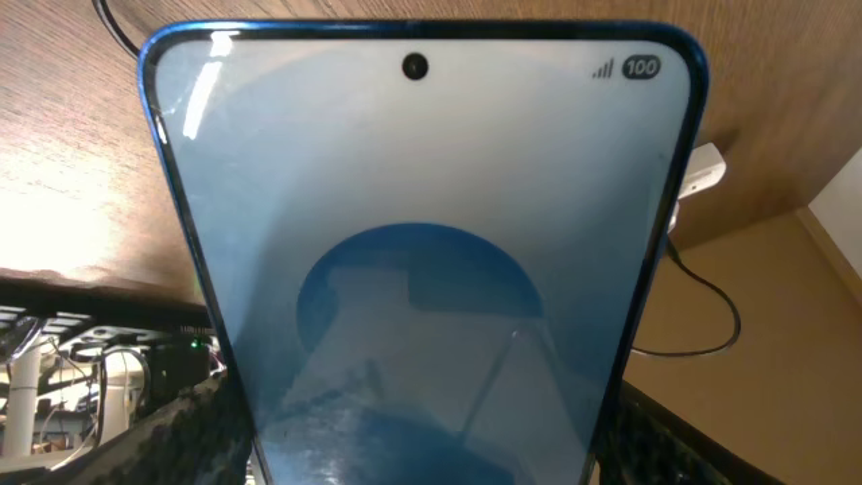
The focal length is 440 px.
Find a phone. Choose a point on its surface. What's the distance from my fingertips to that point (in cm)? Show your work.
Where the fingertips would meet: at (427, 398), depth ~ 9.5 cm
Phone: at (426, 167), depth ~ 6.2 cm
Forward = object depth - fingertip depth = 6.2 - 9.5 = -3.3 cm
Right of the fingertips ~ 0.0 cm
Down from the fingertips ~ -4.4 cm
Distance = sqrt(forward**2 + right**2 + down**2) = sqrt((-3.3)**2 + 0.0**2 + (-4.4)**2) = 5.5 cm
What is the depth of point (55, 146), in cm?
23.3
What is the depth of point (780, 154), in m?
0.502
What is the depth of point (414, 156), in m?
0.062
